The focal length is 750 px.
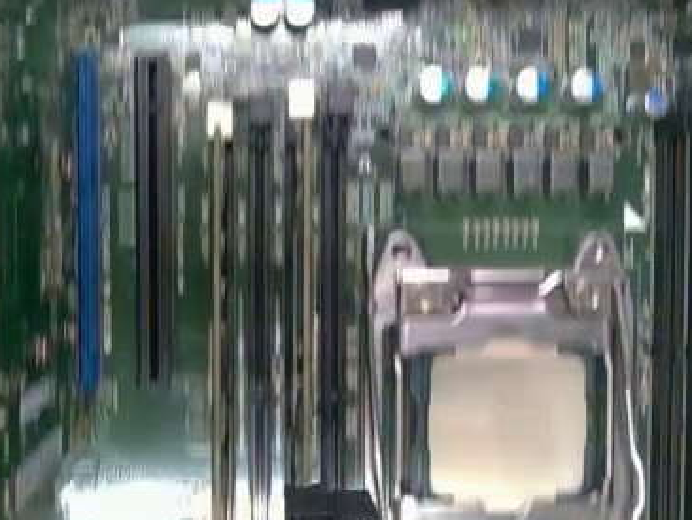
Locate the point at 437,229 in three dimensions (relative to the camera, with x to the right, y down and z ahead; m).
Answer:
(0.025, -0.009, 0.212)

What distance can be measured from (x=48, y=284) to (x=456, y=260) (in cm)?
10.9

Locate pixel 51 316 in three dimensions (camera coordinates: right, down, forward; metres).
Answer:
(-0.067, 0.013, 0.166)

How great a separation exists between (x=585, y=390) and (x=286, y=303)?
86 millimetres

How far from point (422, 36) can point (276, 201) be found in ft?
0.200

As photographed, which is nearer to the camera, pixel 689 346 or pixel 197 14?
pixel 197 14

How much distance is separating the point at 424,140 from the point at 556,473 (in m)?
0.098

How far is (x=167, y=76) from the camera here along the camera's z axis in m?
0.196

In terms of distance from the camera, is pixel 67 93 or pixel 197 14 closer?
pixel 67 93

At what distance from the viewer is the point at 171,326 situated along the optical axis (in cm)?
20.3

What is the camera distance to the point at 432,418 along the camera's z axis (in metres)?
0.209

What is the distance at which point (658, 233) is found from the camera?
0.219m

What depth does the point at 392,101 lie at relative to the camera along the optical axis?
0.208 m

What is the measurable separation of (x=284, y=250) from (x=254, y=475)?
6.3cm

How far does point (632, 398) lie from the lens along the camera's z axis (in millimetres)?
221

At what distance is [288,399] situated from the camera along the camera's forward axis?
0.682 ft

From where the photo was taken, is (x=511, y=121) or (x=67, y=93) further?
(x=511, y=121)

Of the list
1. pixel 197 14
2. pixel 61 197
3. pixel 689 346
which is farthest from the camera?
pixel 689 346

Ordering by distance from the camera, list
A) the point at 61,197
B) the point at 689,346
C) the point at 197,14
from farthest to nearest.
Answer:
the point at 689,346
the point at 197,14
the point at 61,197

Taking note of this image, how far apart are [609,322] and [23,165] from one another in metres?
0.158

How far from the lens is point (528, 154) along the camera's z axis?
0.684 feet

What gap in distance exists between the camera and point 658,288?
0.220 m

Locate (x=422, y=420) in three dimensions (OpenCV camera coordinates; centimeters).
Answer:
(2.0, 4.4, 21.0)
